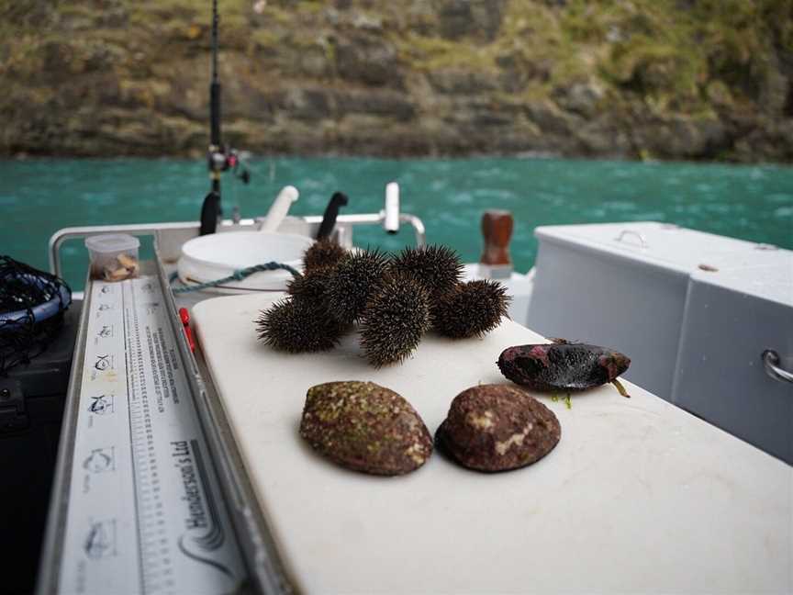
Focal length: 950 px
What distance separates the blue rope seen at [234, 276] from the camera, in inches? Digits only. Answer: 65.6
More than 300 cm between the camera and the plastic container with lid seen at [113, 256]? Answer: Nope.
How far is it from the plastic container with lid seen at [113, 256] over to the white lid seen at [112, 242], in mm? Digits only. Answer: 55
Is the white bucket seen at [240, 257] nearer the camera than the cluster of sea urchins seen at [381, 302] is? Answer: Nope.
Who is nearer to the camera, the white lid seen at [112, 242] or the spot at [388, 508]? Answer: spot at [388, 508]
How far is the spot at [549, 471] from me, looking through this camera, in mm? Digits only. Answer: 1130
